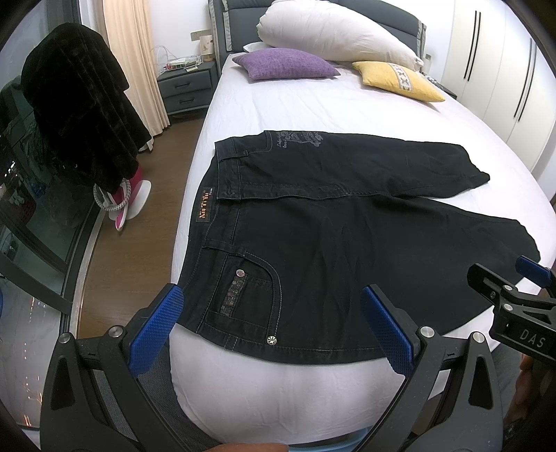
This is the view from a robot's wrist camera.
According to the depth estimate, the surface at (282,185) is 33.0 cm from the camera.
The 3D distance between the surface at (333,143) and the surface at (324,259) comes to 27.5 cm.
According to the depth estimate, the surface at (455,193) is 34.2 cm from the camera.
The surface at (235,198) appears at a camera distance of 31.1 cm.
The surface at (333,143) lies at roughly 41.6 cm from the camera.
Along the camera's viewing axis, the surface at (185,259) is 25.3 cm out.
